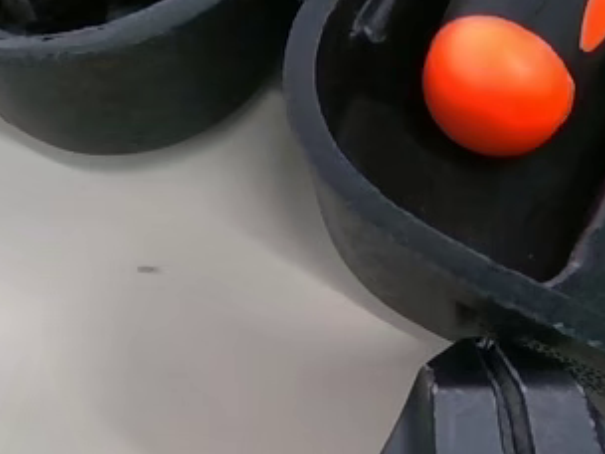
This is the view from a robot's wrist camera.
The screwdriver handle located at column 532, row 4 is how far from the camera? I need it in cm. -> Around 10.6 cm
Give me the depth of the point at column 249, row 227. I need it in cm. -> Around 11.8 cm
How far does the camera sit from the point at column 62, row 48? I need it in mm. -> Around 105 mm
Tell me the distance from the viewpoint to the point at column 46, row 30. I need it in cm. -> Around 11.5 cm
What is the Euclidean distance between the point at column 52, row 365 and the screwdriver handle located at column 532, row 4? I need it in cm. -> Around 8.1 cm
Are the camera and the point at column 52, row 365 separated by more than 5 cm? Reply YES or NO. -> YES
